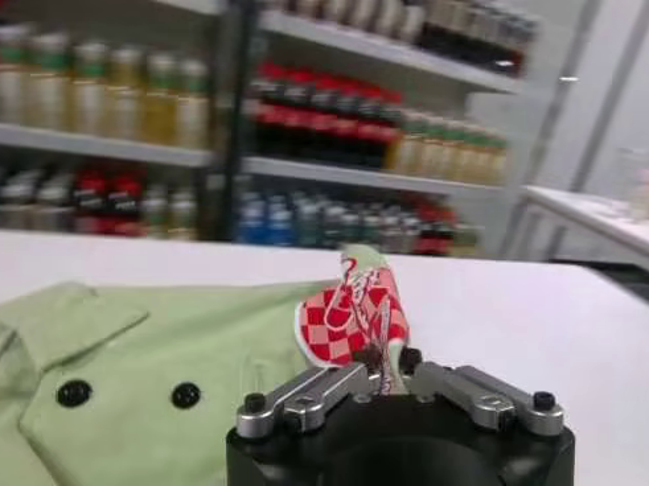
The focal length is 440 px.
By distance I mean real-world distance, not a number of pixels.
Prompt: I want to know how far pixel 350,101 is from pixel 509,49. Tell me briefly.
Response: About 55 cm, straight-line.

Prompt: How far does the camera sit from pixel 102,270? Tell me briefly.
Response: About 40 cm.

Prompt: Report the depth value at pixel 509,49. Answer in a sentence.
Response: I'd say 132 cm.

Prompt: Which of the two, pixel 354,169 or pixel 161,284, is further from the camera? Answer in a sentence.
Response: Pixel 354,169 is further away.

